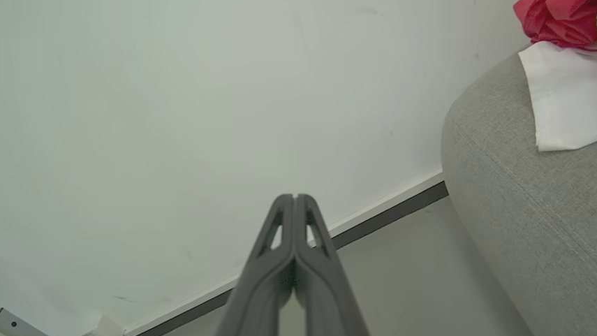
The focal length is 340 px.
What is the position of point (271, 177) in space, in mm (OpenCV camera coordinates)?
(-60, 22, 733)

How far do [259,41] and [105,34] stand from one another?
0.266 m

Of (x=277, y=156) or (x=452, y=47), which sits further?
(x=277, y=156)

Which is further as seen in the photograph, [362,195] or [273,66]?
[362,195]

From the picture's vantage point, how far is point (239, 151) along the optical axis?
2.303ft

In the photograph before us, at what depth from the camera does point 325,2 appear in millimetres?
570

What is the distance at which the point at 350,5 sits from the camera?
0.571 m

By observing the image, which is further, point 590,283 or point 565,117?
point 565,117

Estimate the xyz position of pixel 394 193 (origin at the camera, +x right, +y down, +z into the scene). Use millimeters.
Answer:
(213, 58, 756)

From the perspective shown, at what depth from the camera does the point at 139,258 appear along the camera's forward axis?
2.763 ft

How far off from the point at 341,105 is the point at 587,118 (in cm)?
43.8

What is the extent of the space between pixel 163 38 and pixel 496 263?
601 millimetres

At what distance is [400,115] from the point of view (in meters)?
0.668

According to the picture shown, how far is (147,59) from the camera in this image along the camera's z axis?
61.2 centimetres

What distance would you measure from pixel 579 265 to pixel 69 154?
0.829 m

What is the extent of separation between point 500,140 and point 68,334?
1.235 m

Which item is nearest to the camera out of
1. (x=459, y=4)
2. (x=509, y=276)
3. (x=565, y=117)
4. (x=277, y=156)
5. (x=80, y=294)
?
(x=565, y=117)

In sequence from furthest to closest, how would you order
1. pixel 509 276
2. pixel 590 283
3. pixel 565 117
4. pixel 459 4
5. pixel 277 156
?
pixel 277 156 > pixel 459 4 > pixel 509 276 > pixel 565 117 > pixel 590 283

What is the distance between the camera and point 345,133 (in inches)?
26.95

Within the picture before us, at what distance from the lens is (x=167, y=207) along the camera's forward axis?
2.514 ft

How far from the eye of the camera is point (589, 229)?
0.694 feet

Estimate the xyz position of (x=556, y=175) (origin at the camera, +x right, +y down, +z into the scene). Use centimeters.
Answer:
(19.2, 0.6, 25.0)

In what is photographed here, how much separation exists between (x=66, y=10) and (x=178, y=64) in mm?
198
